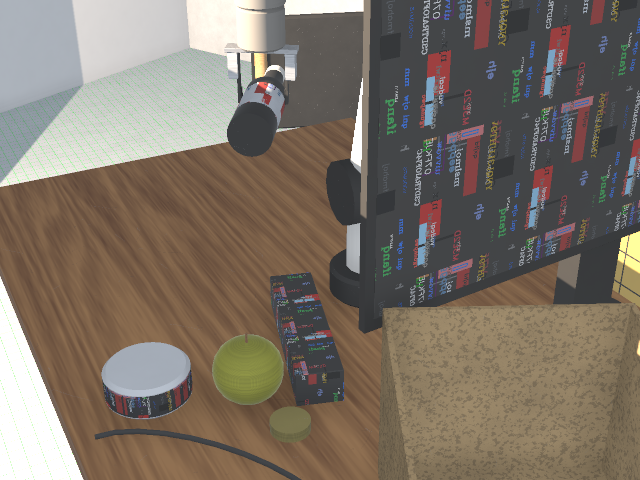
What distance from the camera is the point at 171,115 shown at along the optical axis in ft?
12.512

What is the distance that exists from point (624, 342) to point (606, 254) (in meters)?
0.165

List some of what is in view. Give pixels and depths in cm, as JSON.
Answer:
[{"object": "can", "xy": [147, 380], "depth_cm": 86.1}, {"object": "box", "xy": [306, 340], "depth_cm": 91.3}]

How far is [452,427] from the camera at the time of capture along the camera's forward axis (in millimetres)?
776

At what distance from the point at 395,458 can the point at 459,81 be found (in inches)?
10.90

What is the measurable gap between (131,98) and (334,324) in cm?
319.0

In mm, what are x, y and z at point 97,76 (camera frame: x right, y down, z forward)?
(-1027, -755, 4220)

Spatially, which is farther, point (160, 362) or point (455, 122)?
point (160, 362)

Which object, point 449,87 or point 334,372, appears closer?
point 449,87

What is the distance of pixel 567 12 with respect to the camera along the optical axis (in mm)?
706

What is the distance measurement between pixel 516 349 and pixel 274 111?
57.4cm

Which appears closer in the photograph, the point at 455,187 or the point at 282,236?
the point at 455,187

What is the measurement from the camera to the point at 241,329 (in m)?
0.996

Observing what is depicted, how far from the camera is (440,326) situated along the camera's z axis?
2.381 ft

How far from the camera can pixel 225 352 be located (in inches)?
33.90

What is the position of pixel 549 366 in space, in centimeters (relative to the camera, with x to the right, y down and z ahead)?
(18.8, 10.3, 74.7)

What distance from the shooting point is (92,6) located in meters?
4.083

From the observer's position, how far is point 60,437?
205.7 cm
